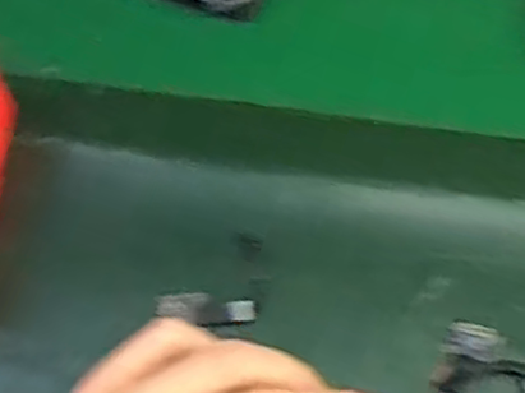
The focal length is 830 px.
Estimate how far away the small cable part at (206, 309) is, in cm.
41.4
